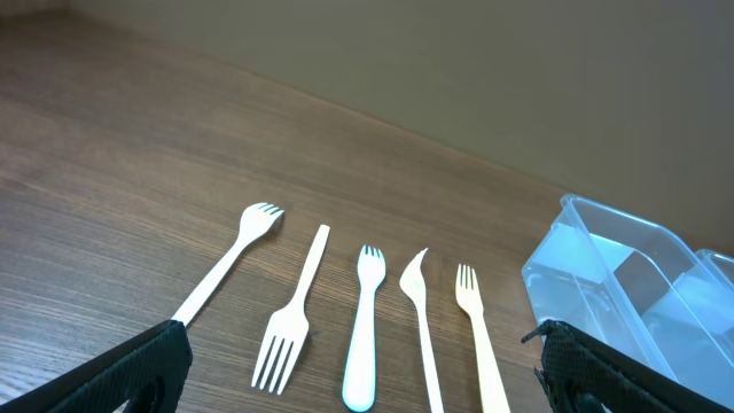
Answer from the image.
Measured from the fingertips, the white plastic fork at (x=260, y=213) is 260 millimeters away.
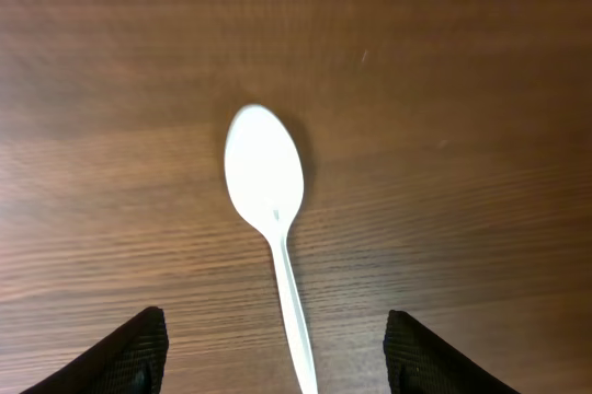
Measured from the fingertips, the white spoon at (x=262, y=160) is 92 millimeters away.
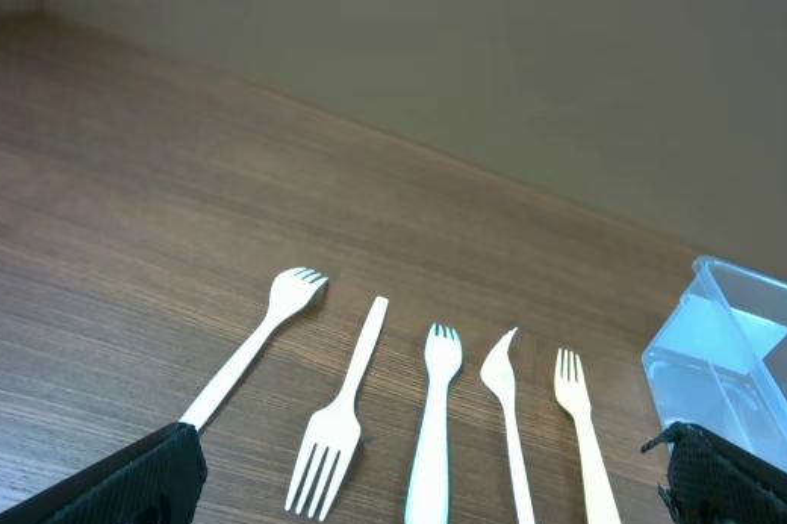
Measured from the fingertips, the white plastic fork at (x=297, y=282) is 260 millimeters away.
